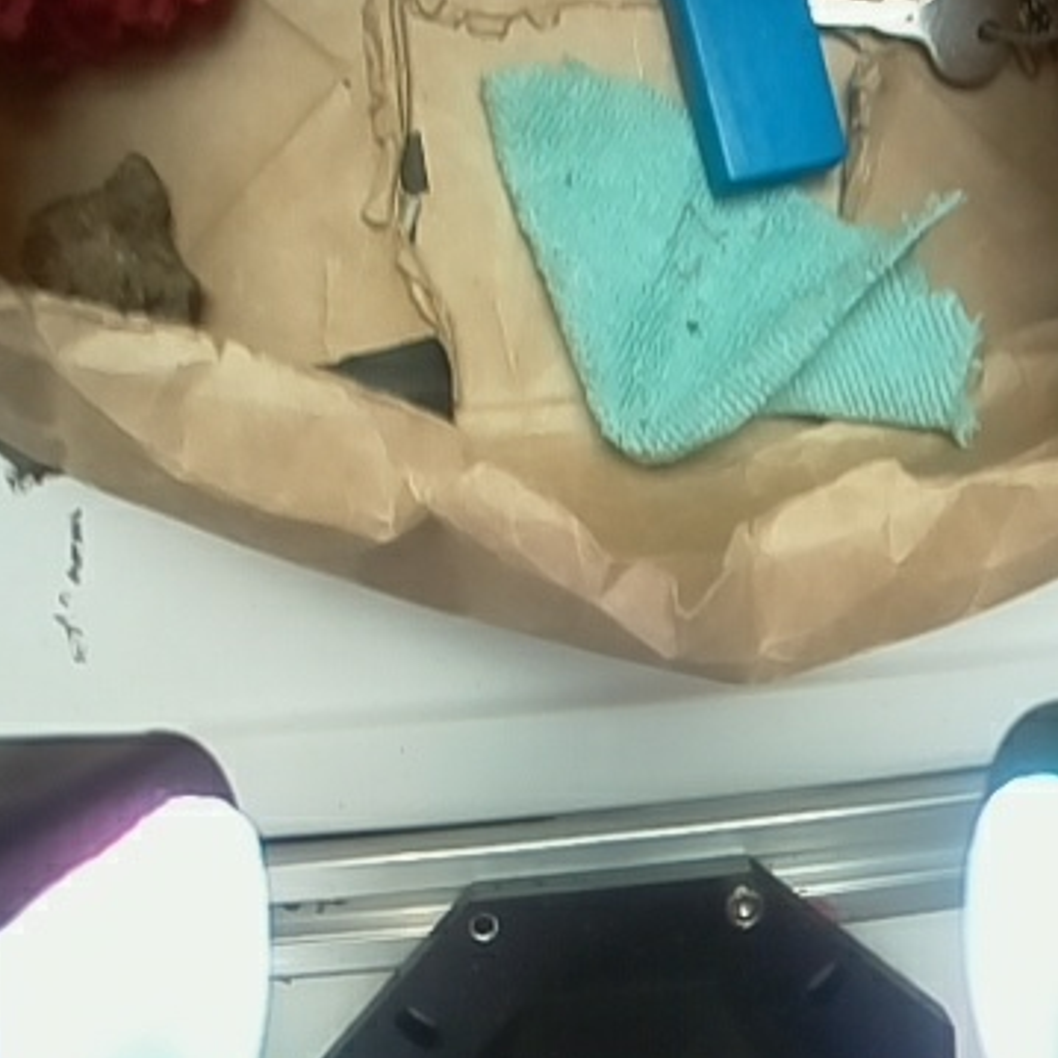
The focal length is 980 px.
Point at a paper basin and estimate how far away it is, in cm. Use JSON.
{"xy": [579, 570], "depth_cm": 10.0}
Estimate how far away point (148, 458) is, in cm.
10.7
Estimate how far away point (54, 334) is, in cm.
10.0
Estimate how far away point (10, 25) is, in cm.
17.6
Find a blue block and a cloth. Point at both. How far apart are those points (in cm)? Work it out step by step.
Blue block: at (747, 42), depth ≈ 21.3 cm
Cloth: at (723, 275), depth ≈ 22.0 cm
Difference in the image plane ≈ 5.1 cm
Depth difference = 22.0 - 21.3 = 0.7 cm
Distance = √(difference in the image plane² + depth difference²) = √(5.1² + 0.7²) = 5.1 cm
